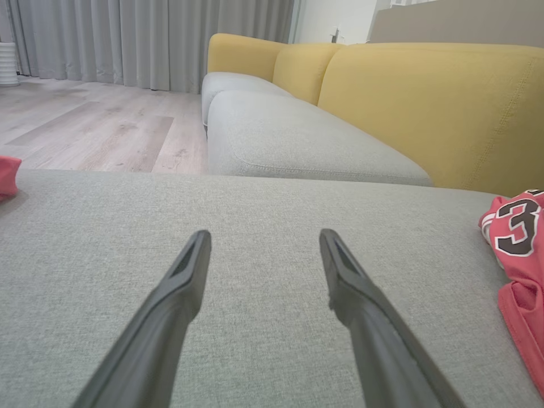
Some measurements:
the spot at (340, 66) depth (millimeters):
1415
the spot at (358, 188) z-depth (millimeters):
445
Distance (the spot at (358, 188), the spot at (344, 260)) (millimeters):
374
range delta the spot at (343, 140) minus the spot at (446, 364) (millimeters):
605
depth reading for the spot at (48, 382) (millimeters):
134
the spot at (344, 260) distance from viewpoint (millimeters):
91
viewer distance to the spot at (182, 266) (millimeters):
85
